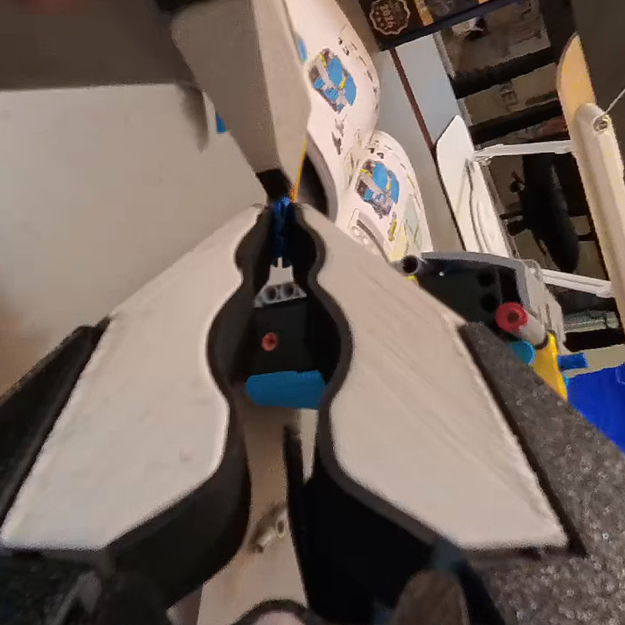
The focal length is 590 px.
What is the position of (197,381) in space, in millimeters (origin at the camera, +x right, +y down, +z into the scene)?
(-17, 10, 84)

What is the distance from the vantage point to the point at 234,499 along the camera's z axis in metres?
0.078

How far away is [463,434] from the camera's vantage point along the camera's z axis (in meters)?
0.079

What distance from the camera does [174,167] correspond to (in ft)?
0.723

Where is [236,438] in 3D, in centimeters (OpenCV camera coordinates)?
(-1.0, 1.6, 7.7)

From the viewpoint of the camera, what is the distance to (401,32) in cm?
45.0

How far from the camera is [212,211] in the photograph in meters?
0.237

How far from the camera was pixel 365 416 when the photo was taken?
0.264ft

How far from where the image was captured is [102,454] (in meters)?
0.074

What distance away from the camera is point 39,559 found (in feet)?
0.208

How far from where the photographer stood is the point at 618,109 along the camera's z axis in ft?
1.532
